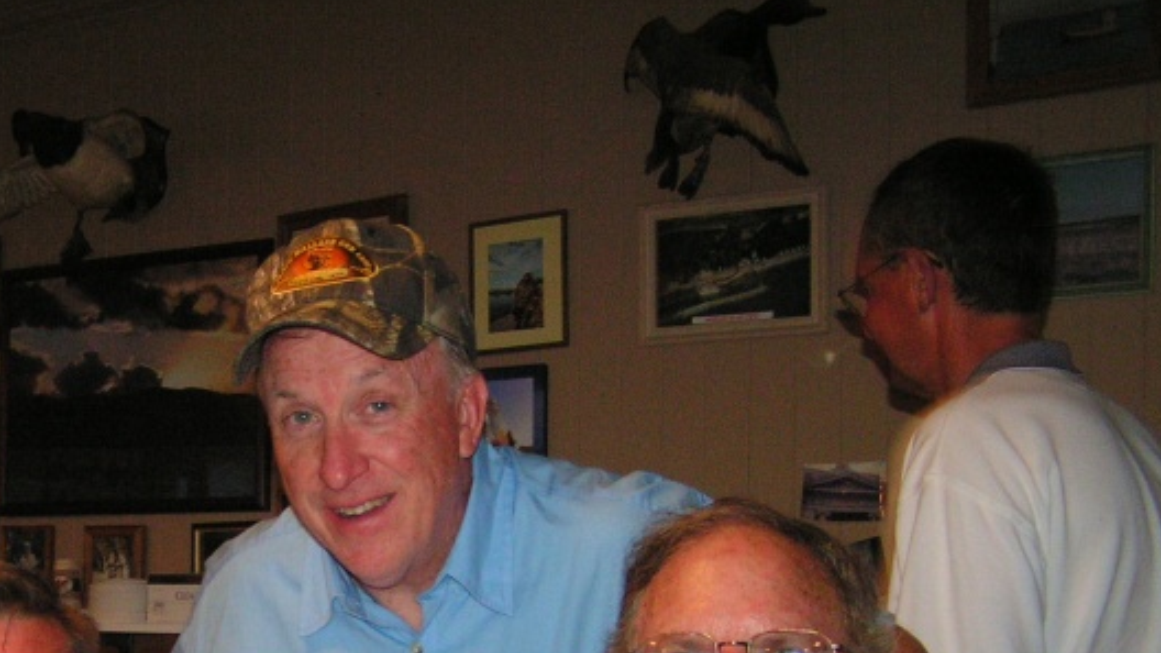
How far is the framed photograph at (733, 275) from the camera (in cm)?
345.7
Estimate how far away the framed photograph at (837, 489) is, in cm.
337.2
